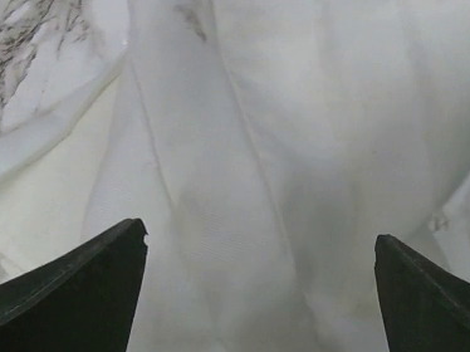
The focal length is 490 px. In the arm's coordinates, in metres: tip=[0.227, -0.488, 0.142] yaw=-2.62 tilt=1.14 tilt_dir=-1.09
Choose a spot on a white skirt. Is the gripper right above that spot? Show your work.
White skirt: at (298, 102)
Spot straight below the gripper: (251, 259)
Gap right in the picture ≈ 0.020 m
Gap up in the picture ≈ 0.066 m
Picture right, in the arm's axes = (cos(yaw), sin(yaw)) = (cos(-2.62), sin(-2.62)) = (-0.867, -0.498)
Picture up, in the arm's axes = (-sin(yaw), cos(yaw)) = (0.498, -0.867)
Move = gap right × picture right + gap up × picture up = 0.020 × (-0.867, -0.498) + 0.066 × (0.498, -0.867) = (0.016, -0.067) m
Target = tip + move = (0.227, -0.488) + (0.016, -0.067) = (0.243, -0.555) m
Distance to move = √(0.016² + (-0.067)²) = 0.069 m
Lined up (within 0.02 m)? 0.069 ≥ 0.02, so no
